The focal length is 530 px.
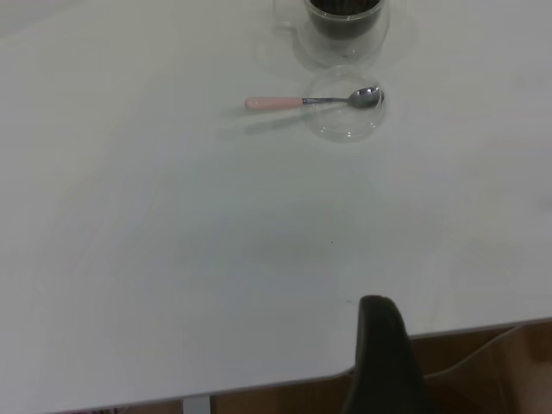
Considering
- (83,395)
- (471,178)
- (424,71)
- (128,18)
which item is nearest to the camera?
(83,395)

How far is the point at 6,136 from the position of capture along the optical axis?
22.33 inches

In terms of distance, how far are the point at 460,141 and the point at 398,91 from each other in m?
0.085

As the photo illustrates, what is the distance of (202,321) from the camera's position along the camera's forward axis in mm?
464

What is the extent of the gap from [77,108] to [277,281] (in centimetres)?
29.8

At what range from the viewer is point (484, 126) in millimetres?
534

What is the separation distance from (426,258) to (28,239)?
0.375 metres

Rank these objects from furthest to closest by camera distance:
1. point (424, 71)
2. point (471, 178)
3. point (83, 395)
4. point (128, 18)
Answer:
point (128, 18), point (424, 71), point (471, 178), point (83, 395)

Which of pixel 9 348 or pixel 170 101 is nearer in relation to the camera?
pixel 9 348

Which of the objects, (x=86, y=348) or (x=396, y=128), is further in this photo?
(x=396, y=128)

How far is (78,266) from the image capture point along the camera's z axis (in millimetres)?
496

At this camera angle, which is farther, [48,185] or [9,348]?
[48,185]

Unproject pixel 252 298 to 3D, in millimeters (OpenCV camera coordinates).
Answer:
(-26, 76, 470)

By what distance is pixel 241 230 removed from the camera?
50.1 centimetres

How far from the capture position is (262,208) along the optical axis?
0.510 m

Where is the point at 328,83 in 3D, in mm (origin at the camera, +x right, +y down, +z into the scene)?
(50, -140, 569)

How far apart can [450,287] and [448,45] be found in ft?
0.915

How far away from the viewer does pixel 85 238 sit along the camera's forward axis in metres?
0.508

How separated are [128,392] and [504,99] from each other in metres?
0.455

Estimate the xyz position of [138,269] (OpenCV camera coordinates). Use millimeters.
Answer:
(-133, 52, 490)

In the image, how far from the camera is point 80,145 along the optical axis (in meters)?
0.556

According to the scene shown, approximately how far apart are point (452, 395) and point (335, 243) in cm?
78.6

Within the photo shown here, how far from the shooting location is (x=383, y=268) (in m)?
0.474
